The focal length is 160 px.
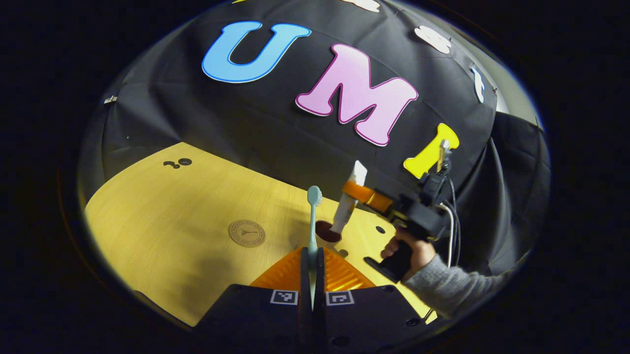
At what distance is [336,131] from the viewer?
49.2cm

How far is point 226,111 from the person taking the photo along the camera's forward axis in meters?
0.42

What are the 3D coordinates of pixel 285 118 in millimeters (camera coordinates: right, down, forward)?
(-93, -224, 458)

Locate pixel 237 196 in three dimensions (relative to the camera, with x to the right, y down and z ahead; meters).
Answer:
(-0.235, 0.057, 0.438)

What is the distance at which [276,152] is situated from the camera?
54.7 cm

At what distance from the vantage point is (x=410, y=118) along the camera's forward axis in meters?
0.46

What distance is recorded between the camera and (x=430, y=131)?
1.603 ft

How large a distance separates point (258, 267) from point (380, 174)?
0.56m

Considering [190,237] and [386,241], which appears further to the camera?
[386,241]

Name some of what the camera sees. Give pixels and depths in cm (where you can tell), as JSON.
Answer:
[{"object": "dark red cup", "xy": [327, 231]}, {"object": "toothbrush", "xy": [314, 196], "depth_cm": 17.5}, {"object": "wooden desktop", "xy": [162, 221]}, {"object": "round coaster", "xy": [246, 233], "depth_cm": 33.4}]

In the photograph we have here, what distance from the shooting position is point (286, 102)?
1.387 ft

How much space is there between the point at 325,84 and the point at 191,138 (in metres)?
0.57

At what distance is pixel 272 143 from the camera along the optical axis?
0.52 meters

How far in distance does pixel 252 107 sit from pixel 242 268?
500 mm

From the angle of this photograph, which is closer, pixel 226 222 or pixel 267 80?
pixel 226 222

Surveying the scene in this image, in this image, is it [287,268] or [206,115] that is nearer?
[287,268]

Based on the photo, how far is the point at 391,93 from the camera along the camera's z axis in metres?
0.41

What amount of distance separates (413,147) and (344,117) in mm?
318
